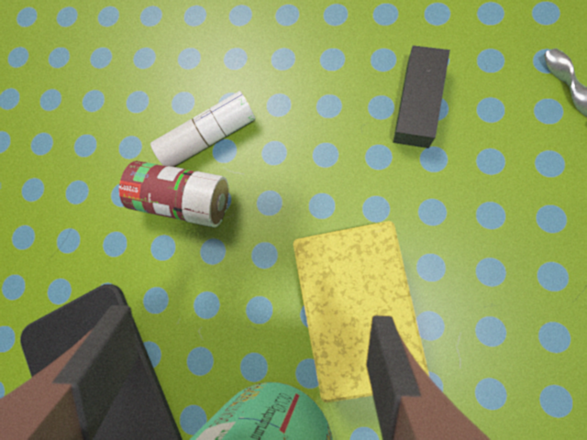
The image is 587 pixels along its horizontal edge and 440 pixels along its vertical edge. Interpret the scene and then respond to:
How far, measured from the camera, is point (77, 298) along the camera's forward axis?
0.867 feet

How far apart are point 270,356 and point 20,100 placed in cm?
27.1

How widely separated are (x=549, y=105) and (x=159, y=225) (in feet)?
0.89

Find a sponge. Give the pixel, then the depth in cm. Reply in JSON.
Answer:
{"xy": [348, 301], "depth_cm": 21.3}

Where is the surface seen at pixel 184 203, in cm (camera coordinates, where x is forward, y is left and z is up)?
(24.1, 6.6, 1.0)

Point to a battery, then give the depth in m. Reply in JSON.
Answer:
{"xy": [174, 192], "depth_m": 0.241}

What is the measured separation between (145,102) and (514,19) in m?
0.27

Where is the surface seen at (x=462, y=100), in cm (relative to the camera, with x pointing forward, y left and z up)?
(26.4, -11.3, 8.0)

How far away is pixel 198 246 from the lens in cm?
26.8

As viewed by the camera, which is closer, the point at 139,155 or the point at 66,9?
the point at 139,155

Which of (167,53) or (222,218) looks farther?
(167,53)

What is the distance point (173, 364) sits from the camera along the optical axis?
256 millimetres

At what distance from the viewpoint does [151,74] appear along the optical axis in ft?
0.97

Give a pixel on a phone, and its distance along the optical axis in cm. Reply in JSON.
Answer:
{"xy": [139, 390], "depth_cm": 24.7}

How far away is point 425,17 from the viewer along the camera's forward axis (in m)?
0.28

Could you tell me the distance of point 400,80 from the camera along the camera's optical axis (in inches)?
10.69

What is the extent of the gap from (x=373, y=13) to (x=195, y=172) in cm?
17.1

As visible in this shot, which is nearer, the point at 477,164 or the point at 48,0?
the point at 477,164

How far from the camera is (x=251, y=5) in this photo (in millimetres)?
296

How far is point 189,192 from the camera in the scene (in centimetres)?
24.0

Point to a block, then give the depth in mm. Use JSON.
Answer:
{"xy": [421, 96], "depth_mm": 248}
